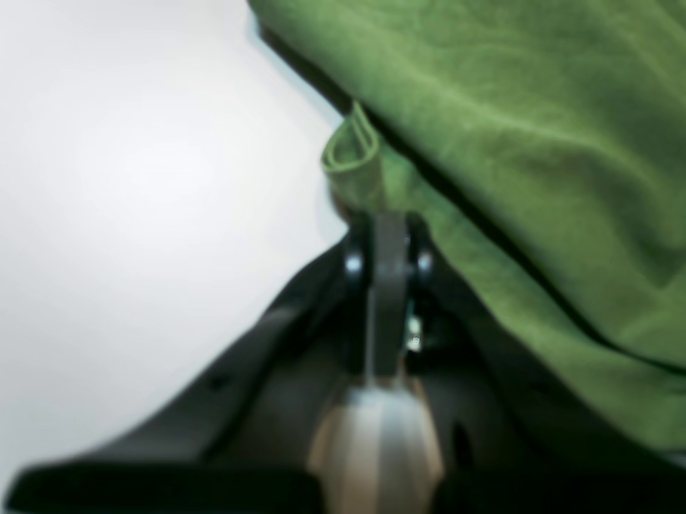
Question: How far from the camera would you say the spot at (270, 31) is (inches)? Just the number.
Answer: 5.0

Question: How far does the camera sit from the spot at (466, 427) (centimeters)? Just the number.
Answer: 7.3

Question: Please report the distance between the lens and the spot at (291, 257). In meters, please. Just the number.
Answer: 0.115

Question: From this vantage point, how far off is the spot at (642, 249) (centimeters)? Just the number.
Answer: 13.5

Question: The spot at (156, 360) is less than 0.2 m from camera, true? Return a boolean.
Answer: True

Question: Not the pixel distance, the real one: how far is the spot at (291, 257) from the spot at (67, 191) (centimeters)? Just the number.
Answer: 6.1

